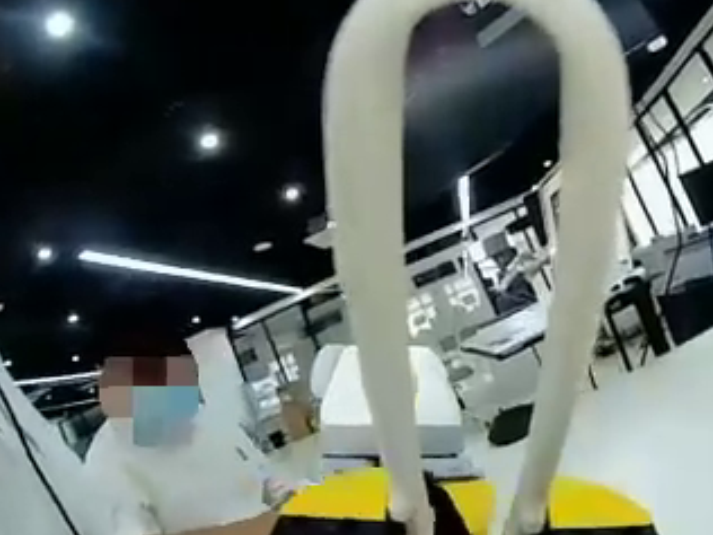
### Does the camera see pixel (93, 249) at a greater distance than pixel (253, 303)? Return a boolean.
false

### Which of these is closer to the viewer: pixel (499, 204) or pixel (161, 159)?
pixel (161, 159)

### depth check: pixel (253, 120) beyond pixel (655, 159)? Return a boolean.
false

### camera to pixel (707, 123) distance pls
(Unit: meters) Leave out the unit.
3.43

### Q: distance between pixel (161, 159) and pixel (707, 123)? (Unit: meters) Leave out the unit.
4.79

